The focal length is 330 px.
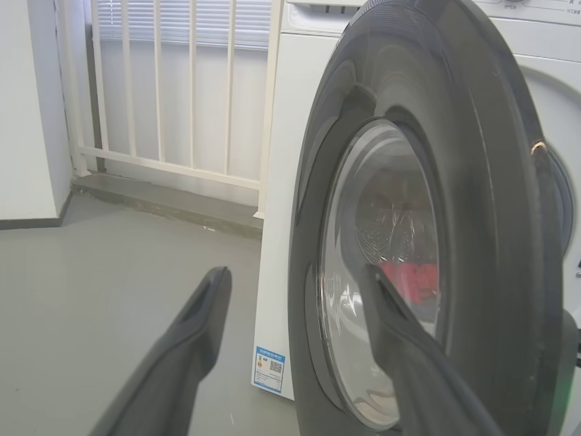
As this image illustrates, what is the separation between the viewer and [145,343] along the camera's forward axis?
839 millimetres

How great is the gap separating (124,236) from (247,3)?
101.8cm

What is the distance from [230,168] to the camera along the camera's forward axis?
1427mm

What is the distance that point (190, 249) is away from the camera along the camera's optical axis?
1.33 metres

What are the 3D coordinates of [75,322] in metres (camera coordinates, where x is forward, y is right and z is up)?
(0.890, -0.584, -0.283)

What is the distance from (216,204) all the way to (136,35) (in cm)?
76.4

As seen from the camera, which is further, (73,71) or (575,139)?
(73,71)

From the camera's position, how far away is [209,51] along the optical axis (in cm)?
123.5

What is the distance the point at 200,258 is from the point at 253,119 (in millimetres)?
578

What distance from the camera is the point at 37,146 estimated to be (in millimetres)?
1293

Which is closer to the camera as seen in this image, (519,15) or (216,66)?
(519,15)

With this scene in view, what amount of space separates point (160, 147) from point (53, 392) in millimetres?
1045

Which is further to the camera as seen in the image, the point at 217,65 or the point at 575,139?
the point at 217,65

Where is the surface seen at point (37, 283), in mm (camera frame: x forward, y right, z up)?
(1037, -805, -208)

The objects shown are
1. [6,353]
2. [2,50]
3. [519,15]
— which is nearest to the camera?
[519,15]

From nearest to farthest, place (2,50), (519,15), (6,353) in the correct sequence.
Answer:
(519,15)
(6,353)
(2,50)

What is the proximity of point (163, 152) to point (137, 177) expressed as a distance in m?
0.29

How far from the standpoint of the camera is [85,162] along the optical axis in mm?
1651

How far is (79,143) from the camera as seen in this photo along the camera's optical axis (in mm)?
1564

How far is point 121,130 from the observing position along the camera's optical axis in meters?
1.51

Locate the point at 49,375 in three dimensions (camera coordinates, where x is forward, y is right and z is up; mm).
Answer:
(719, -535, -352)

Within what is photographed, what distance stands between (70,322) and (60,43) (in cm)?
114.3

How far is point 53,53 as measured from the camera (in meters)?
1.30
